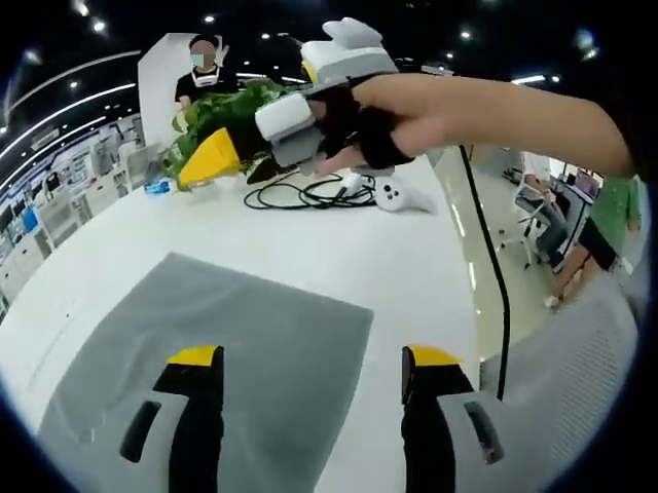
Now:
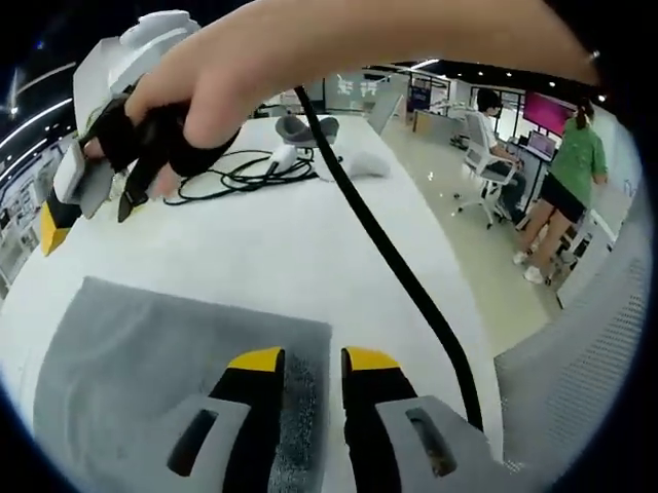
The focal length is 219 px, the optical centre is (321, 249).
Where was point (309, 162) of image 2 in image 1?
[372, 191]
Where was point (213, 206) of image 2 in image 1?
[289, 216]
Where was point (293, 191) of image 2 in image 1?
[356, 214]
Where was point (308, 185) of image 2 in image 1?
[369, 211]
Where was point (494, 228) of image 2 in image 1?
[531, 268]
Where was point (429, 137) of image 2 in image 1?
[482, 167]
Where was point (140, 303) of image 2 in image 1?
[230, 279]
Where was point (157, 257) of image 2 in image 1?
[245, 248]
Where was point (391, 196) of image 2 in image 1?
[431, 230]
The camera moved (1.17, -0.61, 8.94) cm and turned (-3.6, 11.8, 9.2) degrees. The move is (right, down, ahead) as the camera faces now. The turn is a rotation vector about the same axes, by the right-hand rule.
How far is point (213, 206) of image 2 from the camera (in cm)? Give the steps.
Match in image 1: (289, 216)
Lens distortion: too large to triangulate
Estimated depth ~ 29.5 cm
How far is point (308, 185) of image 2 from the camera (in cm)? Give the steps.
Match in image 1: (369, 211)
Lens distortion: small
With the camera's turn undone = (369, 211) rotated by (3.6, -11.8, -9.2) degrees = (316, 194)
Shift in y = 194 - 185 = 9 px, too small to triangulate
Estimated depth ~ 34.0 cm
